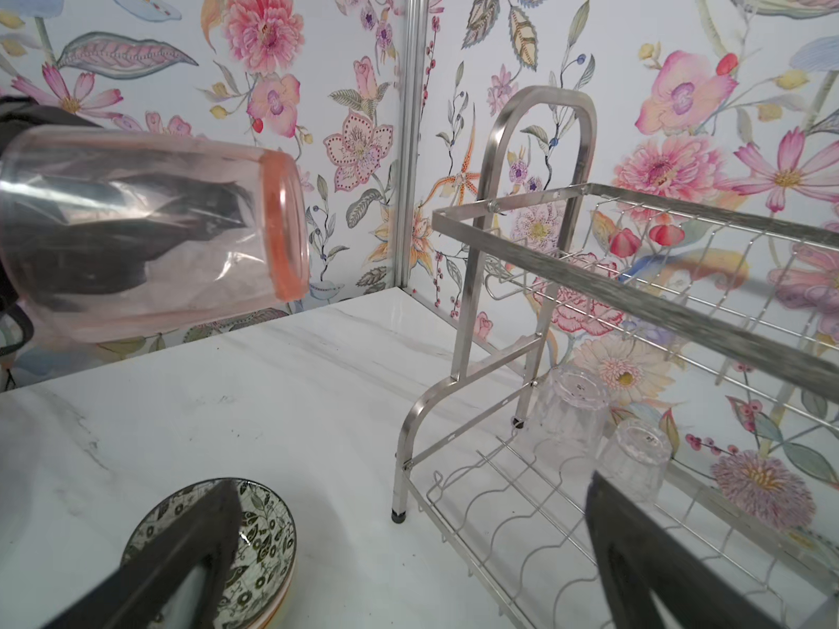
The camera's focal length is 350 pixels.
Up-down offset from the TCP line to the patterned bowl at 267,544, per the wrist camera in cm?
The gripper's vertical error to the patterned bowl at 267,544, expressed in its own frame, is 23.5 cm down.

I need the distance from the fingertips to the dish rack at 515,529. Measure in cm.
The dish rack at 515,529 is located 38.1 cm from the end effector's fingertips.

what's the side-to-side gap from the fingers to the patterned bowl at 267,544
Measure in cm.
Measured sideways from the fingers, the position of the patterned bowl at 267,544 is 12.3 cm left.

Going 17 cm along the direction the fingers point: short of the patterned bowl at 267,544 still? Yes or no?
no

